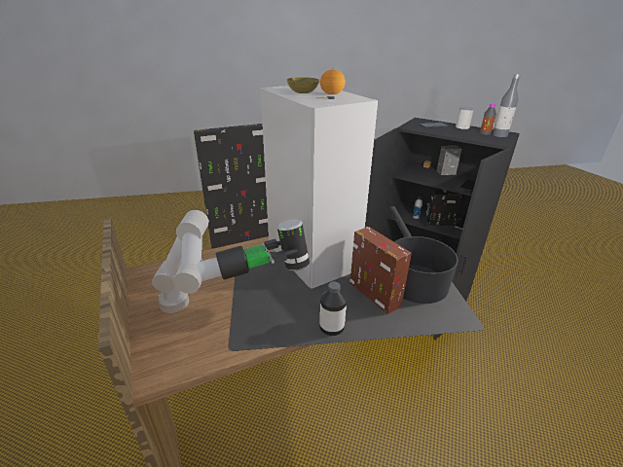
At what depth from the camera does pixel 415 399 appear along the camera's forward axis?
1.847m

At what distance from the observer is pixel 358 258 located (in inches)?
42.72

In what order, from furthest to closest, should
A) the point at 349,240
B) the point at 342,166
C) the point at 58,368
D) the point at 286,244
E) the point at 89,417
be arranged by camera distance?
the point at 58,368
the point at 89,417
the point at 349,240
the point at 342,166
the point at 286,244

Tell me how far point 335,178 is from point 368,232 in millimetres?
192

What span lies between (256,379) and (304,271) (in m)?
1.058

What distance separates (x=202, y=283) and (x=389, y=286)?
1.908ft

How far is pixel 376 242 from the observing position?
101.3 centimetres

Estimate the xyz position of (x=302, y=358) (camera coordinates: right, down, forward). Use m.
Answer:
(-0.052, 0.707, 2.055)

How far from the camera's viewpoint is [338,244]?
1.113 m

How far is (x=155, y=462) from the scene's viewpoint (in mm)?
925

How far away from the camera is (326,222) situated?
3.424ft

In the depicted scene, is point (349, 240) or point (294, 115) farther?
point (349, 240)

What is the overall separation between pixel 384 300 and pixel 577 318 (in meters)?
2.042

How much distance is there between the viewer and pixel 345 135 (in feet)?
3.079

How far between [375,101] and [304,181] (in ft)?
0.906

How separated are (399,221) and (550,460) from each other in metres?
1.330

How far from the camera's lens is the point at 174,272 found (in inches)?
38.82

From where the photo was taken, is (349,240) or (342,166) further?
(349,240)

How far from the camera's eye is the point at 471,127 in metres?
2.059

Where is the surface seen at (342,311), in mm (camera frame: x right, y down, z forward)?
(79, 203, 940)

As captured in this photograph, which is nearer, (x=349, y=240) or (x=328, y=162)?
(x=328, y=162)

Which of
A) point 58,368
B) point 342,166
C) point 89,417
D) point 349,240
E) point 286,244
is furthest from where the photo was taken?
point 58,368

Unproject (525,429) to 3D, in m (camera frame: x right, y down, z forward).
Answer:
(1.011, 0.928, 1.721)
